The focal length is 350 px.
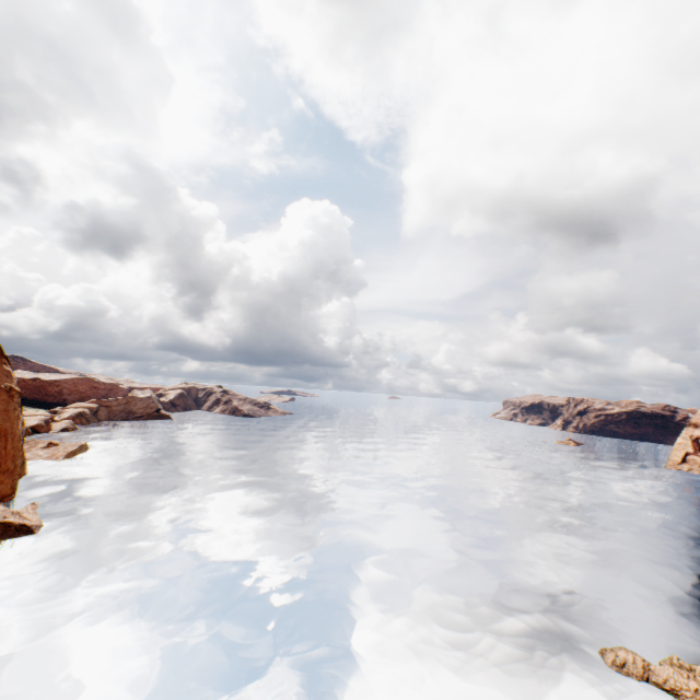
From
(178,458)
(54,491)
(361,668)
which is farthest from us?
(178,458)

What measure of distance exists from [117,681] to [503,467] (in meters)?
71.3

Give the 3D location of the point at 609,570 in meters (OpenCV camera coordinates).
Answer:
(24.21, 20.54, 32.62)

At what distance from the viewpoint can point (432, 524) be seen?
134ft

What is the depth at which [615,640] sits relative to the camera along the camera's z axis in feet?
76.3

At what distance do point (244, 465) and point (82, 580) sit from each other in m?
35.8

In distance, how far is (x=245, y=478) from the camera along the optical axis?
53906 mm

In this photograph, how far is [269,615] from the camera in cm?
2350

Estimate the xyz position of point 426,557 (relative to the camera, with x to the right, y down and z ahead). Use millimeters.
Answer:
(7133, 19450, 32844)

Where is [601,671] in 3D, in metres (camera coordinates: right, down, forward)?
(14.72, 18.83, 20.53)

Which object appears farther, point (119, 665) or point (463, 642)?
point (463, 642)

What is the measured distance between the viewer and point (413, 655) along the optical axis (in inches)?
819

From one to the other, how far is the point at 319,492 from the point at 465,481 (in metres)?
26.5

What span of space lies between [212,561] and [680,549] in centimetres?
4873

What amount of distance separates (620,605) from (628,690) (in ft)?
32.3

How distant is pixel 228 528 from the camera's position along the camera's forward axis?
1421 inches

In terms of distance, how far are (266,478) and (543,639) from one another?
4081cm

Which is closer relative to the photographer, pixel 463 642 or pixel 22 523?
pixel 463 642

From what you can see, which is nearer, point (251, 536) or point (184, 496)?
point (251, 536)

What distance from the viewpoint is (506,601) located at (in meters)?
26.8

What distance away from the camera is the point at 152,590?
25.4 m

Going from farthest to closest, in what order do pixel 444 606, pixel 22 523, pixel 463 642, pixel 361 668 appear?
pixel 22 523, pixel 444 606, pixel 463 642, pixel 361 668

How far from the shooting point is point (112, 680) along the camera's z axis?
58.5ft
